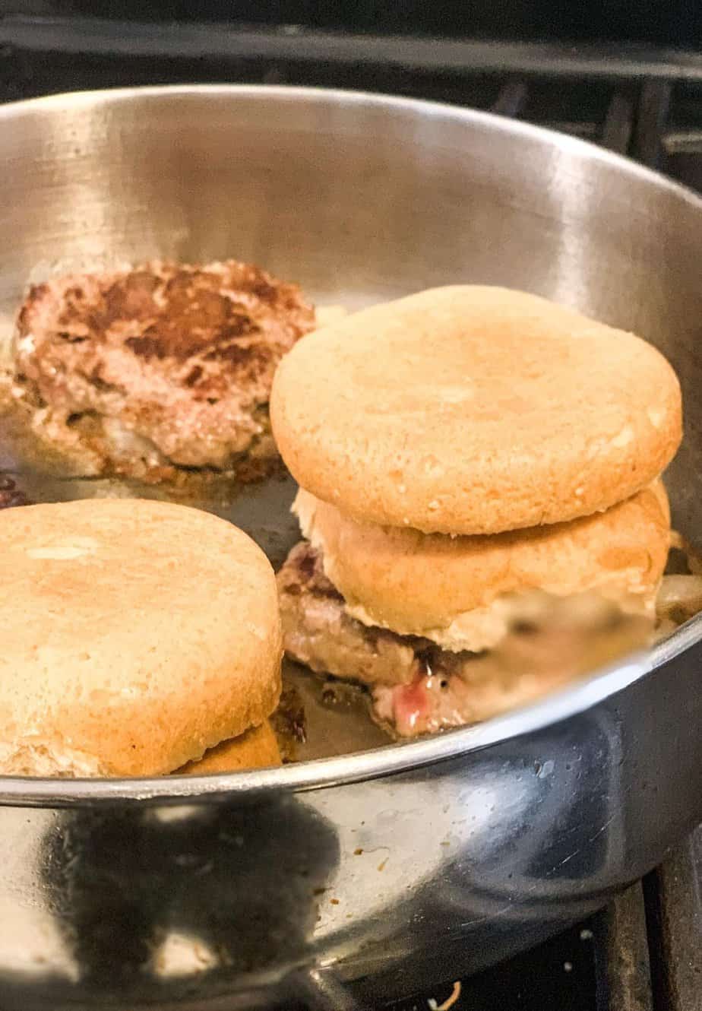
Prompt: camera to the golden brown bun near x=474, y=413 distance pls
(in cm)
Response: 37.4 cm.

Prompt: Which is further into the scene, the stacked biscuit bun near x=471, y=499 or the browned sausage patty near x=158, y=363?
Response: The browned sausage patty.

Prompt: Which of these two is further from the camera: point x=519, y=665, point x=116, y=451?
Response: Point x=116, y=451.

